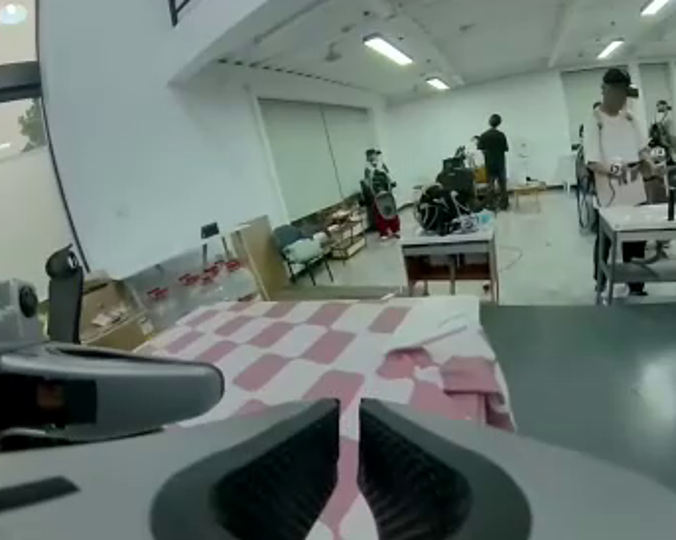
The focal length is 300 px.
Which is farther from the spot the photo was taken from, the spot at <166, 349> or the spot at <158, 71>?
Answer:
The spot at <158, 71>.
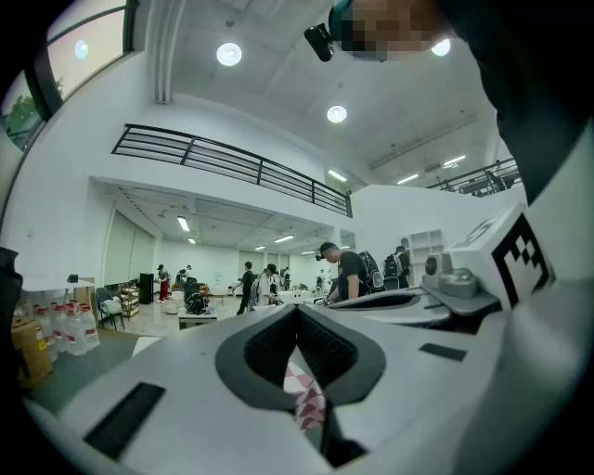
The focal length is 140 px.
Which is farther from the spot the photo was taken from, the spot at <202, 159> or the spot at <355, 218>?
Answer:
The spot at <355, 218>.
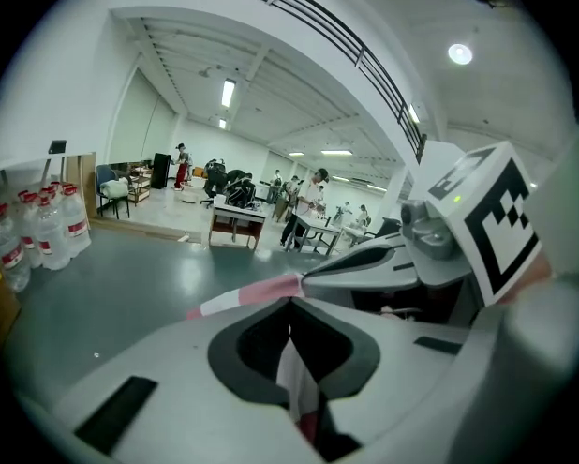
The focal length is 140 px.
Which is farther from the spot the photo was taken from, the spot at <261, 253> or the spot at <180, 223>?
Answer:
The spot at <180, 223>.
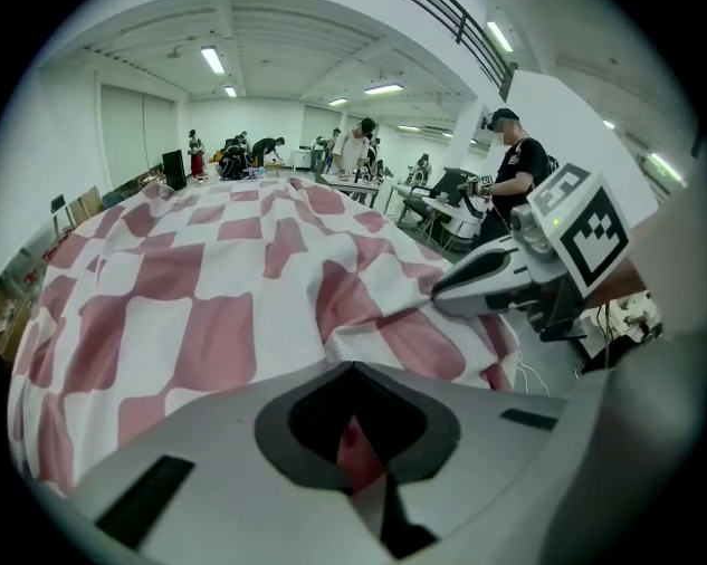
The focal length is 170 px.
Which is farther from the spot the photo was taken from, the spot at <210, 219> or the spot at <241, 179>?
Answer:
The spot at <241, 179>.
